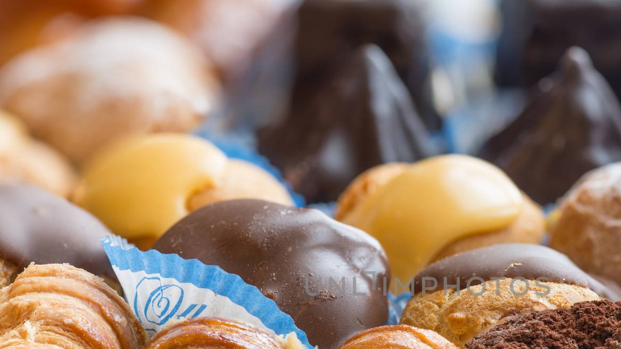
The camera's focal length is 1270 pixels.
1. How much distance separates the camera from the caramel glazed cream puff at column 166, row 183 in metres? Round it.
0.31 metres
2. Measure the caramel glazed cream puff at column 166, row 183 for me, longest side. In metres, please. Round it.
0.05 metres
